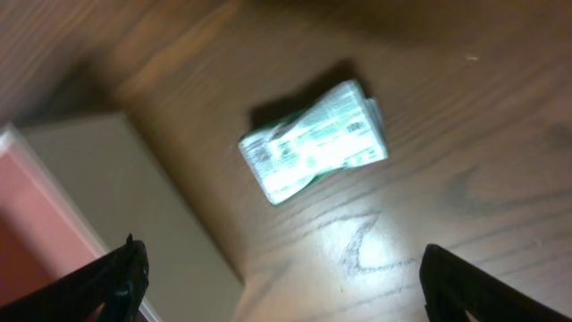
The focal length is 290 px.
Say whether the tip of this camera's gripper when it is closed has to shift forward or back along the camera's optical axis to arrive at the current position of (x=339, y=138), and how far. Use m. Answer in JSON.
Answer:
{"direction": "forward", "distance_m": 0.087}

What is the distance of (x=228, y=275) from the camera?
10.06 inches

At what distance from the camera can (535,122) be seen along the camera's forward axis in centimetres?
19.0

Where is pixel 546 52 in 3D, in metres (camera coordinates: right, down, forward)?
(0.164, -0.067, 0.179)

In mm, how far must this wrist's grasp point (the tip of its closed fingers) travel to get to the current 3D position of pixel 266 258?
169

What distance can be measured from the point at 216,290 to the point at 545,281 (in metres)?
0.25

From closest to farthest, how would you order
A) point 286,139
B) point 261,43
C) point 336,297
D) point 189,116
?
point 286,139
point 261,43
point 189,116
point 336,297

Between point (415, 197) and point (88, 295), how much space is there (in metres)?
0.21

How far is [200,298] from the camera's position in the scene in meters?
0.21

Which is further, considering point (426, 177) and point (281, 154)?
point (426, 177)

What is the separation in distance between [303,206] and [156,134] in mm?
135

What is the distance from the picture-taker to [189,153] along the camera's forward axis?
24.1 cm

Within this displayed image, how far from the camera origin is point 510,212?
20.8 cm

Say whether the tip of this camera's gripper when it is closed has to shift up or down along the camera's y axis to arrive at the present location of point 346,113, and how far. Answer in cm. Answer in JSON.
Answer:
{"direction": "up", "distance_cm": 6.3}

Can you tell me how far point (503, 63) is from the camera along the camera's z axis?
0.605 feet

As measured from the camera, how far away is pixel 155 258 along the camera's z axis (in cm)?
19.3

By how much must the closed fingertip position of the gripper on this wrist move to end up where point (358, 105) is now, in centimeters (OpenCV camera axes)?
(4.6, -6.7, 8.1)

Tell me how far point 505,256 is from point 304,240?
153mm

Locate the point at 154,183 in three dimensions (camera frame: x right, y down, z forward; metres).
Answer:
(-0.103, 0.019, 0.230)

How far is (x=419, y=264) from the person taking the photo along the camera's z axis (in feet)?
0.76

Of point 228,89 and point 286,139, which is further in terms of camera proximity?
point 228,89

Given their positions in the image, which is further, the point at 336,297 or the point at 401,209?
the point at 336,297

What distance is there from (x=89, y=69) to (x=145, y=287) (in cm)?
21.5

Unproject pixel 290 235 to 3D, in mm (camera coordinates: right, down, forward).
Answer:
(6, 64, 245)

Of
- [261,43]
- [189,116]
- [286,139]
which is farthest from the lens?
[189,116]

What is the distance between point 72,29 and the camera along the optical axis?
0.753ft

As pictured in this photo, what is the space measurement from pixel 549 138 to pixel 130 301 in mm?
253
